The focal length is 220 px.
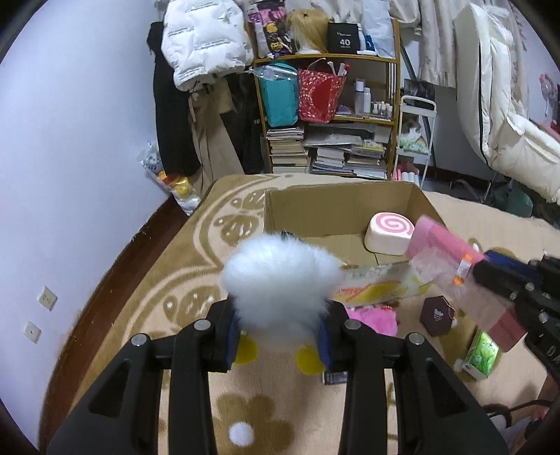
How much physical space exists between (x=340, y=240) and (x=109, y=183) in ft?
3.467

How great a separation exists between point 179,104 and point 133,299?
2.782 feet

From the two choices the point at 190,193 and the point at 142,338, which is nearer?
the point at 142,338

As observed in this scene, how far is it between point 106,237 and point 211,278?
88.9 centimetres

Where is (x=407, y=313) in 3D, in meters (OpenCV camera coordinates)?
(0.193, 0.125, 0.258)

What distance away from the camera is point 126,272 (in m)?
0.955

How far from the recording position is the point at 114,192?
0.845 meters

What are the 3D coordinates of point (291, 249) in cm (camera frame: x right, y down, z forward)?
(0.6, 0.9, 8.9)

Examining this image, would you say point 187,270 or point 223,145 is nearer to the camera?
point 187,270

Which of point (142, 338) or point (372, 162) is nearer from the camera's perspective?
point (142, 338)

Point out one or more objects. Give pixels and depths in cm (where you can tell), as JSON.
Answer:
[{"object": "cluttered bookshelf", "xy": [325, 116], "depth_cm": 87.1}, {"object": "open cardboard box", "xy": [335, 207], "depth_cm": 32.7}, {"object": "fluffy white plush toy", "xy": [281, 276], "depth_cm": 8.1}, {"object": "dark hexagonal case", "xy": [437, 315], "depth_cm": 23.9}, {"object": "beige patterned rug", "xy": [196, 280], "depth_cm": 36.1}, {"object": "green tissue pack", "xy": [481, 354]}]

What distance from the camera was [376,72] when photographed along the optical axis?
86.2cm

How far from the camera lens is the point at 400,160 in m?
1.097

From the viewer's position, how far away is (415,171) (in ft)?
3.466

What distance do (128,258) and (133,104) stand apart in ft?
2.721

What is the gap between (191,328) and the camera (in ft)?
0.244

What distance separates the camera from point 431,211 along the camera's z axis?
256 mm

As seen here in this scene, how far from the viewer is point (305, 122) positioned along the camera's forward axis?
3.348 ft
